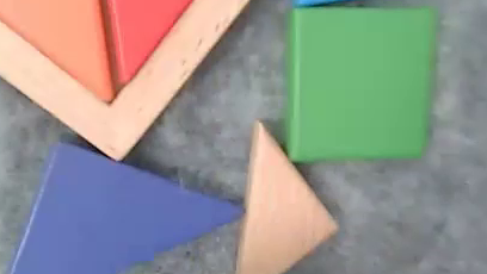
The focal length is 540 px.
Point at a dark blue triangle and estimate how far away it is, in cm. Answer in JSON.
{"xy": [108, 229], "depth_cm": 13.3}
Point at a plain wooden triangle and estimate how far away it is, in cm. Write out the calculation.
Position in the image: (273, 216)
Edge pixels: (246, 214), (336, 227)
Apparent size = √((336 - 246)² + (227 - 214)²) = 91 px
Physical size ≈ 2.4 cm
Depth = focal length · physical size / apparent size = 540 · 2.4 / 91 = 14.2 cm
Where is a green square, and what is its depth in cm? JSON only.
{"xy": [361, 82], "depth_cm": 13.3}
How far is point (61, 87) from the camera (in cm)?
12.1
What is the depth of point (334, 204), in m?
0.15
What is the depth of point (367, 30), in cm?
12.9
